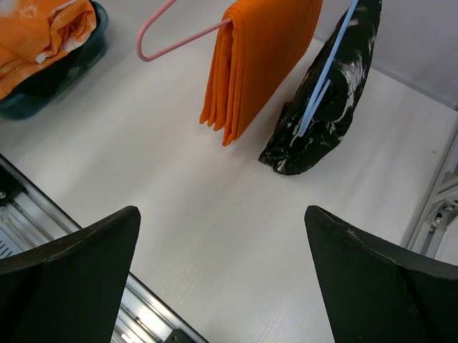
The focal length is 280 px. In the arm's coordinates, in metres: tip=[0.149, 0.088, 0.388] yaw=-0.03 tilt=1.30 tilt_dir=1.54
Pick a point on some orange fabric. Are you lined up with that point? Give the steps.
Orange fabric: at (266, 39)
Going straight down, the gripper lands at: (225, 274)
Offset right in the picture ~ 0.057 m
Offset up in the picture ~ 0.292 m
Picture right, in the arm's axes = (cos(yaw), sin(yaw)) = (cos(-0.03), sin(-0.03)) = (1.000, -0.030)
Picture up, in the arm's axes = (-sin(yaw), cos(yaw)) = (0.030, 1.000)
Move = offset right * picture right + offset up * picture up = 0.057 * (1.000, -0.030) + 0.292 * (0.030, 1.000) = (0.066, 0.290) m
New position = tip + move = (0.149, 0.088) + (0.066, 0.290) = (0.215, 0.378) m
Distance to move = sqrt(0.066**2 + 0.290**2) = 0.297 m
Lined up (within 0.02 m)? 0.297 >= 0.02, so no
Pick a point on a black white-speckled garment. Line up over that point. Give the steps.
Black white-speckled garment: at (291, 153)
Going straight down, the gripper lands at: (225, 274)
Offset right in the picture ~ 0.114 m
Offset up in the picture ~ 0.190 m
Picture right, in the arm's axes = (cos(yaw), sin(yaw)) = (cos(-0.03), sin(-0.03)) = (1.000, -0.030)
Picture up, in the arm's axes = (-sin(yaw), cos(yaw)) = (0.030, 1.000)
Move = offset right * picture right + offset up * picture up = 0.114 * (1.000, -0.030) + 0.190 * (0.030, 1.000) = (0.120, 0.187) m
New position = tip + move = (0.149, 0.088) + (0.120, 0.187) = (0.269, 0.275) m
Distance to move = sqrt(0.120**2 + 0.187**2) = 0.222 m
Lined up to begin with (within 0.02 m)? 0.222 >= 0.02, so no
